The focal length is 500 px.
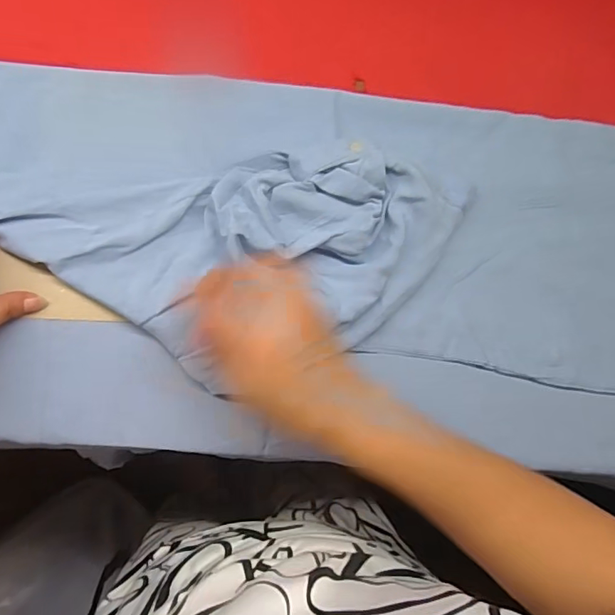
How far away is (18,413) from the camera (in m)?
0.351

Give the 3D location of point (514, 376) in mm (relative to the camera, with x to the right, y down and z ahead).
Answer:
(165, 58, 439)

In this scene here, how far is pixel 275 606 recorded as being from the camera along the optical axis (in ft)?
0.814

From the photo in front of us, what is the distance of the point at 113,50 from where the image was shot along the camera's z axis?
441 millimetres

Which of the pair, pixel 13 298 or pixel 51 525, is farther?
pixel 51 525

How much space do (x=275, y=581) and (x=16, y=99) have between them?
0.390 metres

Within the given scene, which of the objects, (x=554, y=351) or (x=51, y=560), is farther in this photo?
(x=51, y=560)

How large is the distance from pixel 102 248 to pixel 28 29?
0.213 meters

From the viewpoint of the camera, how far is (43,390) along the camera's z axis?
35.9 cm

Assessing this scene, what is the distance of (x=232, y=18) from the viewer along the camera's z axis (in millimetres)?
486

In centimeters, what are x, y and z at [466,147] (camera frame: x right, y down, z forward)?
(13.0, -13.4, 45.6)

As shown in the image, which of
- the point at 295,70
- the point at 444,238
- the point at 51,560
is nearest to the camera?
the point at 444,238

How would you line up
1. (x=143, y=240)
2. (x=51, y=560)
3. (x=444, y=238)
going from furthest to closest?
(x=51, y=560) → (x=444, y=238) → (x=143, y=240)

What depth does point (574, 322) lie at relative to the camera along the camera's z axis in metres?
0.461

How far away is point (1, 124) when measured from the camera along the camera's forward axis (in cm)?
36.7

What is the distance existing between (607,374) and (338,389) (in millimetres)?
272

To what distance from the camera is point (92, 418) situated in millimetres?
366

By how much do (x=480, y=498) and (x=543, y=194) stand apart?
0.276 metres

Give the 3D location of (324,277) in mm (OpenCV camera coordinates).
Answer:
(10, -22, 405)

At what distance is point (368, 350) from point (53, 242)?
257 millimetres

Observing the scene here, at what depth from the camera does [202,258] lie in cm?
38.8

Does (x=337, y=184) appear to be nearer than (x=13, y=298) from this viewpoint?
No

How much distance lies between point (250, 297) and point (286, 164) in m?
0.139
